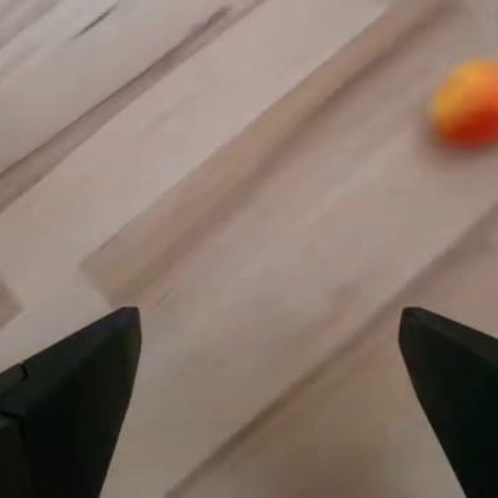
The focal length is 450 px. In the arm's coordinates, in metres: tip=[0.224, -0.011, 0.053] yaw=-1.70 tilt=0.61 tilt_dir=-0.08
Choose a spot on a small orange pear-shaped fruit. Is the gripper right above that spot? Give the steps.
Small orange pear-shaped fruit: at (476, 119)
Where the gripper would land: (266, 347)
Error right in the picture ~ 0.078 m
Error up in the picture ~ 0.079 m
Picture right, in the arm's axes = (cos(yaw), sin(yaw)) = (cos(-1.70), sin(-1.70)) = (-0.129, -0.992)
Picture up, in the arm's axes = (-sin(yaw), cos(yaw)) = (0.992, -0.129)
Move = error right * picture right + error up * picture up = 0.078 * (-0.129, -0.992) + 0.079 * (0.992, -0.129) = (0.068, -0.088) m
Goal = tip + move = (0.224, -0.011) + (0.068, -0.088) = (0.292, -0.099) m
Length of the move = sqrt(0.068**2 + (-0.088)**2) = 0.111 m
Lined up (within 0.02 m)? 0.111 >= 0.02, so no
